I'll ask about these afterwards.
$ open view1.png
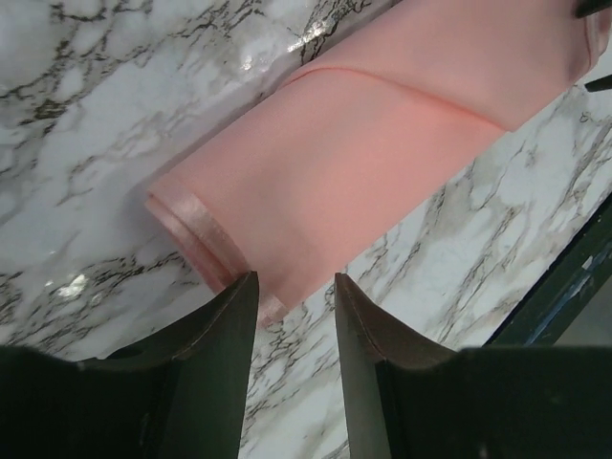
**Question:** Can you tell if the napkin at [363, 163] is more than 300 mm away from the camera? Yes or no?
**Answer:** no

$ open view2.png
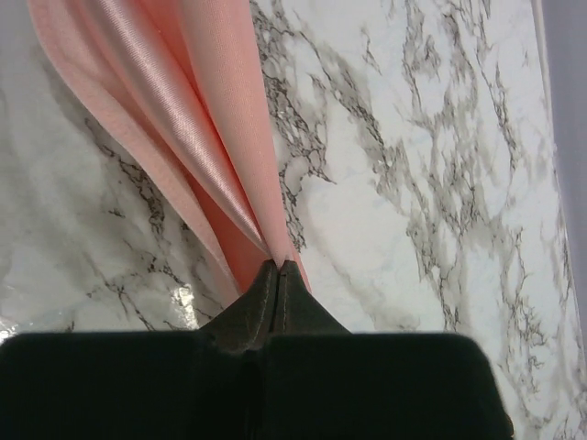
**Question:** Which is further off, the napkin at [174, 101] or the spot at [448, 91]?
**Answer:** the spot at [448, 91]

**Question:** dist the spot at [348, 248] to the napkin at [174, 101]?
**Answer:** about 168 mm

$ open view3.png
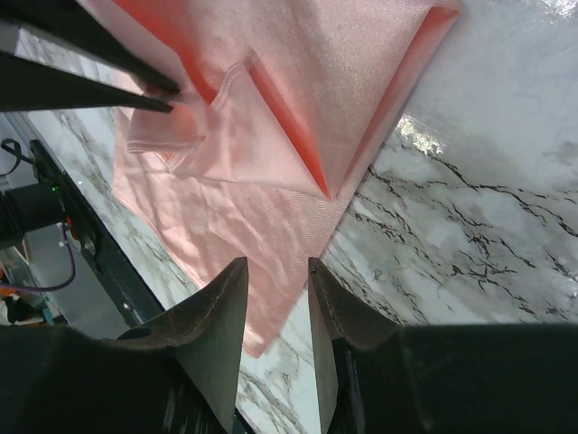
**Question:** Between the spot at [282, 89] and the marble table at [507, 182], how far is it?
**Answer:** about 120 mm

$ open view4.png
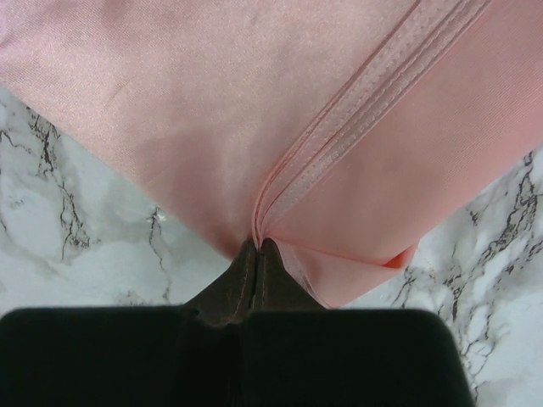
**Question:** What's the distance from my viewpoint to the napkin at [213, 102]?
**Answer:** about 124 mm

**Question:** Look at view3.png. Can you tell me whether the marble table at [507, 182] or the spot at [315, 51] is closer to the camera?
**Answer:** the marble table at [507, 182]

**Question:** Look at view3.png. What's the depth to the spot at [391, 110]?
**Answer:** about 159 mm

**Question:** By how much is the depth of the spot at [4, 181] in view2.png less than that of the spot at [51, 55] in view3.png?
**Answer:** 224 mm

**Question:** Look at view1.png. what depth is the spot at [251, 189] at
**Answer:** about 136 mm

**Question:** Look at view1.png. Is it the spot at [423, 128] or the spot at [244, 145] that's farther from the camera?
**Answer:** the spot at [423, 128]

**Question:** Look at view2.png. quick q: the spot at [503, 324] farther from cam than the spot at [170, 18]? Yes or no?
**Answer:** yes

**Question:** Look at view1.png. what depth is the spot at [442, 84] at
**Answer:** about 156 mm

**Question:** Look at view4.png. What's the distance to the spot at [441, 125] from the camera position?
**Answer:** about 124 mm

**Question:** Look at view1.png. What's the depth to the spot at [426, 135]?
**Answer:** about 164 mm

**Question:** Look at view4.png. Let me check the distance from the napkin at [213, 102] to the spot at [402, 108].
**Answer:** about 71 mm

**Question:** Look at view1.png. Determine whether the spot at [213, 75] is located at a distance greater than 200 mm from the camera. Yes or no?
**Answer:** no

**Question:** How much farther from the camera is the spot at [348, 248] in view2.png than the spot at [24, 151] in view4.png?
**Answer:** 123 mm

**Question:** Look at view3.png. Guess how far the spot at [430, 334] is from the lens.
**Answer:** about 34 mm

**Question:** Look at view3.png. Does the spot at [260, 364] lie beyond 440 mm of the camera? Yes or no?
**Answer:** no

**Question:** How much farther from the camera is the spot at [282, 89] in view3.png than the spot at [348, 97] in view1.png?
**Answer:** 50 mm

